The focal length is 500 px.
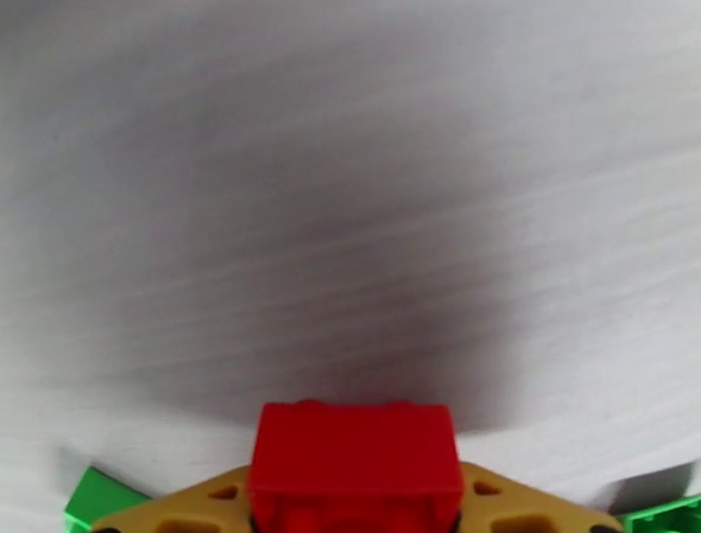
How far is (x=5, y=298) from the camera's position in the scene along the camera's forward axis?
90mm

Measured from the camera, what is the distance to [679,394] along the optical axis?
94 millimetres

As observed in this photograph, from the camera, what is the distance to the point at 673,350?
0.292ft

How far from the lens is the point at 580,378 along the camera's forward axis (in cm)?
9.2

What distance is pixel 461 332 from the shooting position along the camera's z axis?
8.8 cm

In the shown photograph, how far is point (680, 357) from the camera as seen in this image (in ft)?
0.29

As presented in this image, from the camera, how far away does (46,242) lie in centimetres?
8.4

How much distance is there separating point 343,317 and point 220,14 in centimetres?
5.5

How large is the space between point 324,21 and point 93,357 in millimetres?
81

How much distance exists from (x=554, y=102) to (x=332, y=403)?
6.8 centimetres

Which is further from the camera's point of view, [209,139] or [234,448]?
[234,448]

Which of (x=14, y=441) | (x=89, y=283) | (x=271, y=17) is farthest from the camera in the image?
(x=14, y=441)

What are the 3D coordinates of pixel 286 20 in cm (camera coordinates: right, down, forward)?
(-0.9, -3.6, 6.7)

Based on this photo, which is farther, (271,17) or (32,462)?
(32,462)

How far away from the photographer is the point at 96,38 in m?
0.07

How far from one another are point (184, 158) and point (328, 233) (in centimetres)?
2.7

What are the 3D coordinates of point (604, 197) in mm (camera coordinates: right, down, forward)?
(43, -12, 76)
